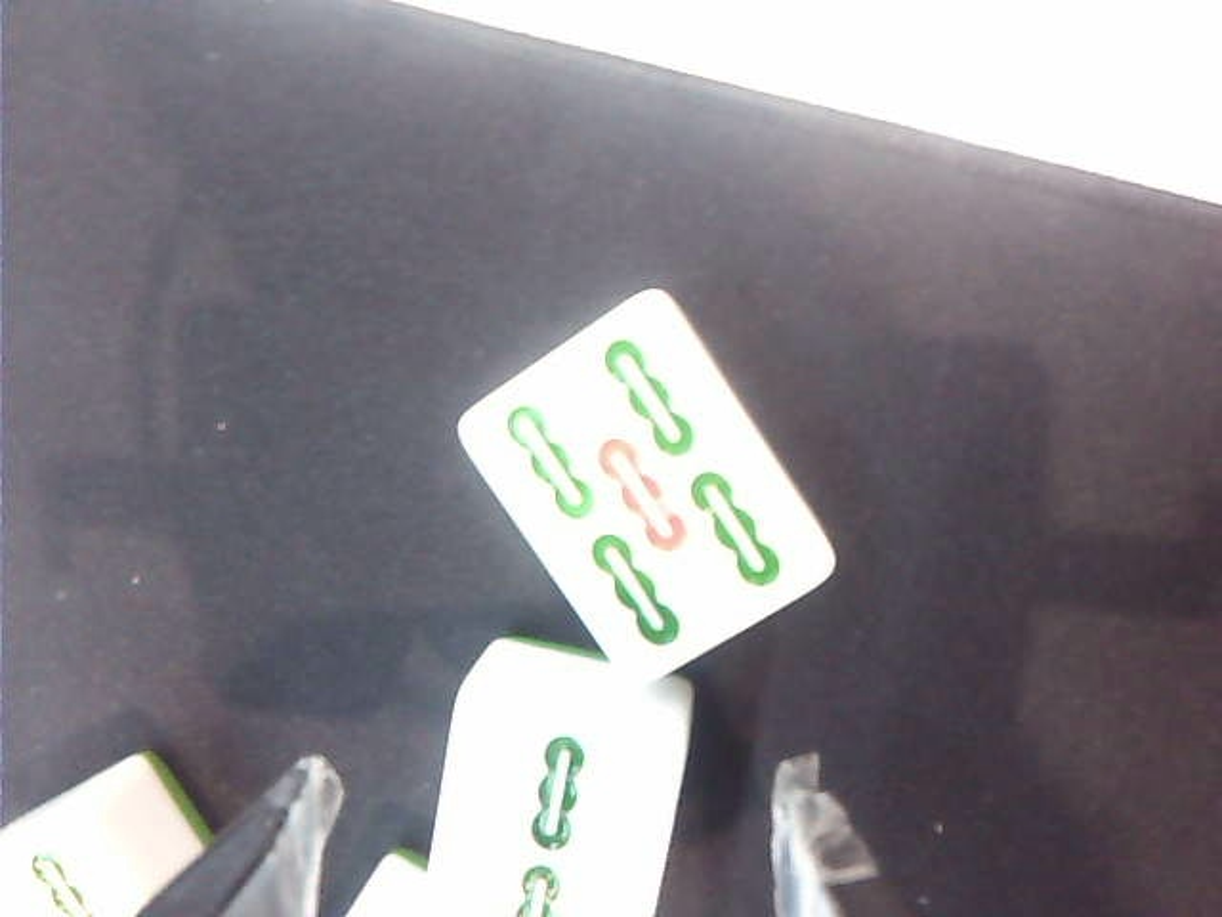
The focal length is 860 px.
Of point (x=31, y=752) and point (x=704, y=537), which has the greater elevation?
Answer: It's point (x=704, y=537).
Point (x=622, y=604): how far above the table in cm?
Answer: Its height is 2.1 centimetres.
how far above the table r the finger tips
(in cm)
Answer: The tips are 4.6 centimetres up.
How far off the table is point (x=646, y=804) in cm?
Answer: Its height is 2.1 centimetres.
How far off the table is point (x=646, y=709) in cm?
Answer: Its height is 1.9 centimetres.
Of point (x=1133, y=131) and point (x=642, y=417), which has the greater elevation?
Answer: It's point (x=642, y=417).
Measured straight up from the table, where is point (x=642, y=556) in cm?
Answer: It's 2.1 centimetres up.
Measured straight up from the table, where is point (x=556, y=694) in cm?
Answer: It's 2.0 centimetres up.
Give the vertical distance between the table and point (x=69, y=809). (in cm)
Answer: Its height is 1.9 centimetres.
